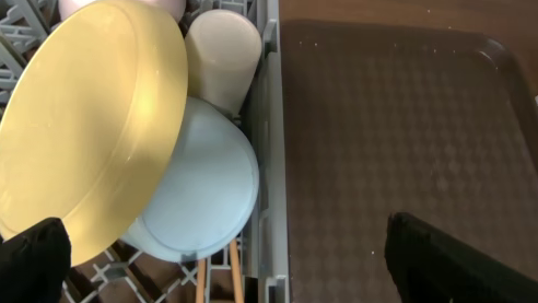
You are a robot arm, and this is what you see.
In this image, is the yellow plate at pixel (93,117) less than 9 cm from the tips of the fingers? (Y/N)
N
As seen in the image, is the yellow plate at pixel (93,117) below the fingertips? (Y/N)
N
